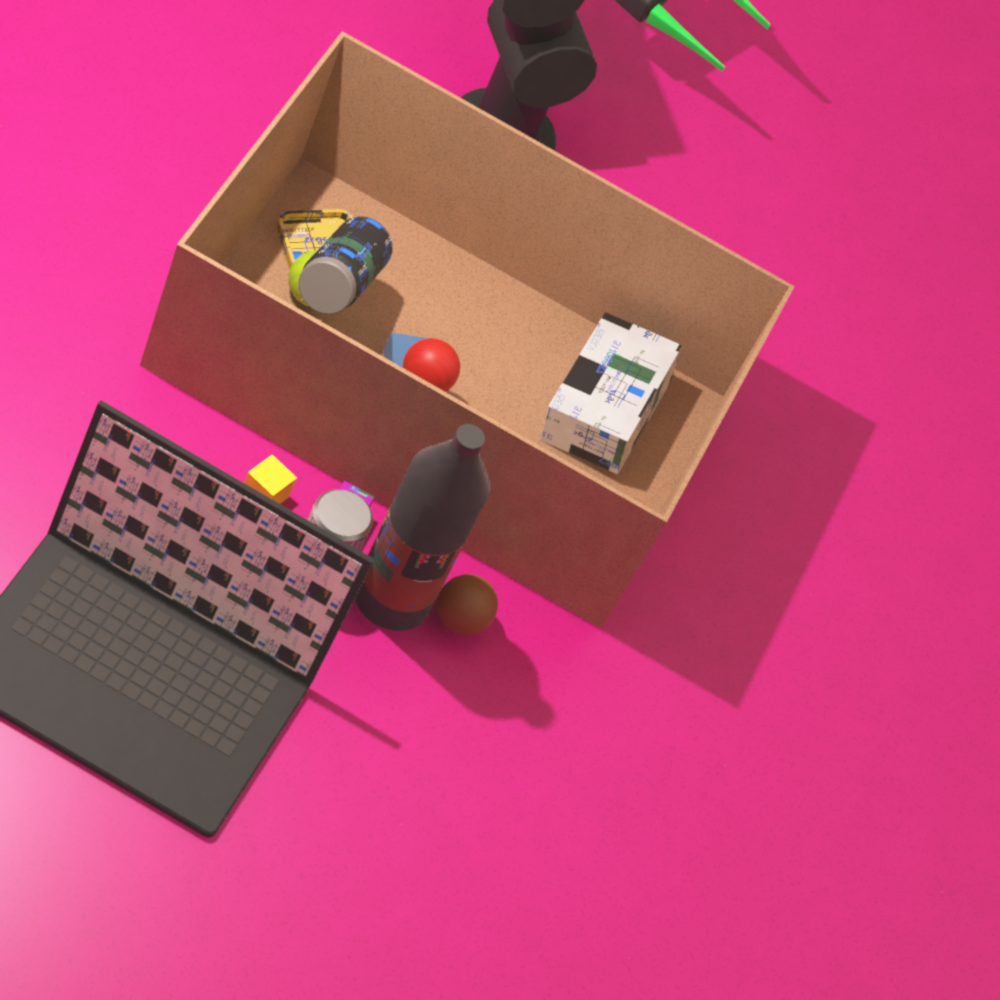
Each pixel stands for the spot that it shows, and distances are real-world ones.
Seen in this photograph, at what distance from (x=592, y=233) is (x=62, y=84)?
0.666 meters

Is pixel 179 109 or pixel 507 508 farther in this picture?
pixel 179 109

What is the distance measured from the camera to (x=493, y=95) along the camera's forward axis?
3.390m

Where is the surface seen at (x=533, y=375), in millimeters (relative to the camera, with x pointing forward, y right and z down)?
(3293, 40, -148)

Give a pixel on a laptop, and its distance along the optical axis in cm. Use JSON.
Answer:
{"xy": [169, 621], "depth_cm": 294.6}

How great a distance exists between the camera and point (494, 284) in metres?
3.356

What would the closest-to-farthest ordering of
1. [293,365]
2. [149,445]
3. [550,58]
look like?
[149,445] < [293,365] < [550,58]

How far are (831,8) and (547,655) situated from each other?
119.6 centimetres

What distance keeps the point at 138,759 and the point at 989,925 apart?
0.951 metres

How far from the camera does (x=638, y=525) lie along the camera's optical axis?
296.9 centimetres

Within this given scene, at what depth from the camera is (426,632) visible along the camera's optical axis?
3.048 m

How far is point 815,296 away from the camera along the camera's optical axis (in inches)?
137.94

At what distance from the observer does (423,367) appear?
313.4 cm

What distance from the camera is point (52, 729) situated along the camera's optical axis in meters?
2.834

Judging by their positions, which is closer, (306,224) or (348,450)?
(348,450)

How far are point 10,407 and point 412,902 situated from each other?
712 mm

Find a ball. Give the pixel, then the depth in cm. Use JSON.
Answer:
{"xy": [467, 604], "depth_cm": 301.0}

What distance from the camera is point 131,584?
116.46 inches

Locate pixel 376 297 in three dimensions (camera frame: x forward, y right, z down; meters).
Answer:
(3.291, -0.146, -0.240)
